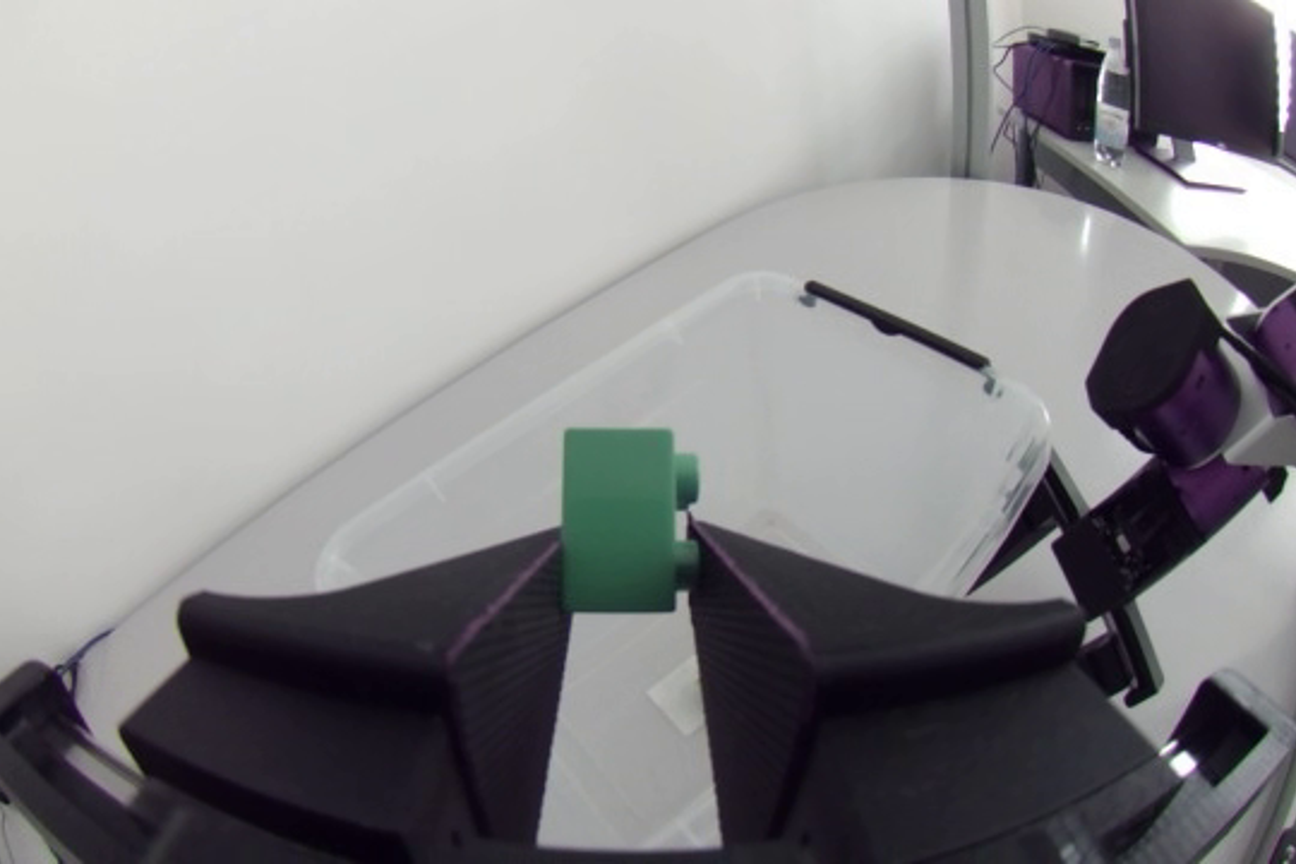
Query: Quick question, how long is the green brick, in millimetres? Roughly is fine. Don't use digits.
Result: thirty-four millimetres
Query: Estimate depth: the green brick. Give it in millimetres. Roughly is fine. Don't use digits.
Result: ninety-seven millimetres
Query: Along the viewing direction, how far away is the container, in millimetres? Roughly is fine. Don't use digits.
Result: two hundred fifty-nine millimetres
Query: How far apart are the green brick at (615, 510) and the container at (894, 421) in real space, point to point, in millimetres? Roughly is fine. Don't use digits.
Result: two hundred thirteen millimetres
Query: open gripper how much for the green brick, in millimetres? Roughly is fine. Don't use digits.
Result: twenty-one millimetres
